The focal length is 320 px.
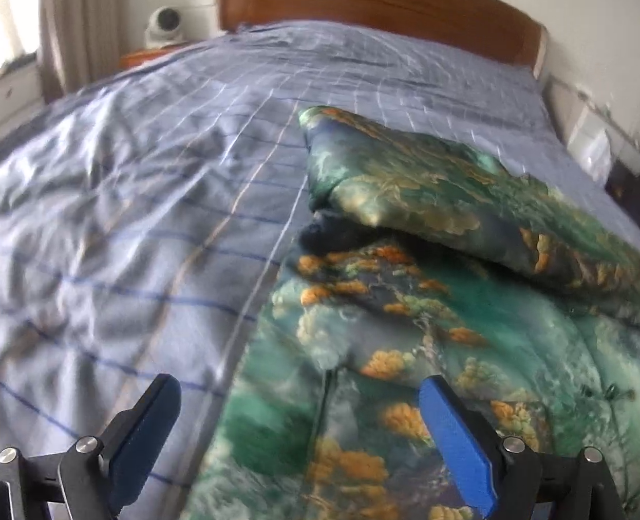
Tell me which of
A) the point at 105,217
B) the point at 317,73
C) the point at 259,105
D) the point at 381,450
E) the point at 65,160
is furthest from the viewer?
the point at 317,73

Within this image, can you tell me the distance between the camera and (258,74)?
0.60m

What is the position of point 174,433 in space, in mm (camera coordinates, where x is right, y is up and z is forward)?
(-69, -82, 123)

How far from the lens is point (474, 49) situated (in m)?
1.29

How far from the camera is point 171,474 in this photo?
10.8 centimetres

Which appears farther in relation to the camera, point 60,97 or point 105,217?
point 60,97

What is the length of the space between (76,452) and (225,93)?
0.55 m

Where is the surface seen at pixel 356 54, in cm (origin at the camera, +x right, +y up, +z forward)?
(15.1, 79.7, 103.6)

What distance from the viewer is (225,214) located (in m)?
0.25

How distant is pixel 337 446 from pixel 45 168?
16.47 inches

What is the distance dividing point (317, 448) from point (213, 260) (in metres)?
0.14

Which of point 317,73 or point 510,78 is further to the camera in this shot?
point 510,78

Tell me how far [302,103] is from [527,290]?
0.42 metres

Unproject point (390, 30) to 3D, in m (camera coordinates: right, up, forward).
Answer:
(0.382, 1.197, 1.296)

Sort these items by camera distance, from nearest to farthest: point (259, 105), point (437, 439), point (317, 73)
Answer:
point (437, 439) < point (259, 105) < point (317, 73)

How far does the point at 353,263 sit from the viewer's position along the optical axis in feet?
0.65

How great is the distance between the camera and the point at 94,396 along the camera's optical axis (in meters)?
0.13

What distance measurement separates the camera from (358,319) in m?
0.16

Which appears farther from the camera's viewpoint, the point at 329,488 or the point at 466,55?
the point at 466,55

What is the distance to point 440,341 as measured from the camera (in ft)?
0.53

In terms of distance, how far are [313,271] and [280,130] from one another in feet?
0.89

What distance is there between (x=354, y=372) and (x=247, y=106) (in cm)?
41.8

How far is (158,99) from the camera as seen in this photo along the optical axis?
427 mm
